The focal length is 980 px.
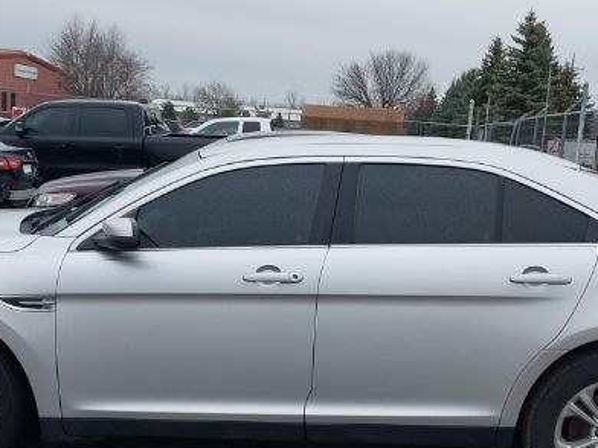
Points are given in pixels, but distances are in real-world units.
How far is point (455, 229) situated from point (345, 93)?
6761cm

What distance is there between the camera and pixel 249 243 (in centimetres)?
453

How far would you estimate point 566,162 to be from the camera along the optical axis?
4.89 m

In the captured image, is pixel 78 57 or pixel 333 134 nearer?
pixel 333 134

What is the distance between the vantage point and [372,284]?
439cm

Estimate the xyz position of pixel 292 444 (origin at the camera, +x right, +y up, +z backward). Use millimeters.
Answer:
(-38, -1207, -5272)

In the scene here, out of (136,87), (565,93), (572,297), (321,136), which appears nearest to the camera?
(572,297)

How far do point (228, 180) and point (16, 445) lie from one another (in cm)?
176

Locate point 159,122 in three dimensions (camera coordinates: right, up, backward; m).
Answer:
(-2.69, 1.94, -18.98)

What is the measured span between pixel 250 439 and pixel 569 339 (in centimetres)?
159

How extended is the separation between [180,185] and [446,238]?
126 centimetres

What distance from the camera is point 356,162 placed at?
4.68 meters

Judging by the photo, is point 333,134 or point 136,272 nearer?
point 136,272

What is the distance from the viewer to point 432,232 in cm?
453

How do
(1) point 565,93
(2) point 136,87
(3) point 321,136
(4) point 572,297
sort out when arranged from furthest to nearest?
(2) point 136,87 → (1) point 565,93 → (3) point 321,136 → (4) point 572,297

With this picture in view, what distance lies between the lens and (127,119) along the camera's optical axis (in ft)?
52.3

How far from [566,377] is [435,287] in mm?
725

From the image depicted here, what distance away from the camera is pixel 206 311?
4412 millimetres

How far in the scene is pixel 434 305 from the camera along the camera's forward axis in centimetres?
438

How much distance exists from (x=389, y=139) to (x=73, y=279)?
1.68 m

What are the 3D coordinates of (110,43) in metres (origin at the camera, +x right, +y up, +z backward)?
(-11.38, 10.84, -59.87)

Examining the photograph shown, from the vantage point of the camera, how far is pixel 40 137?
16.0m
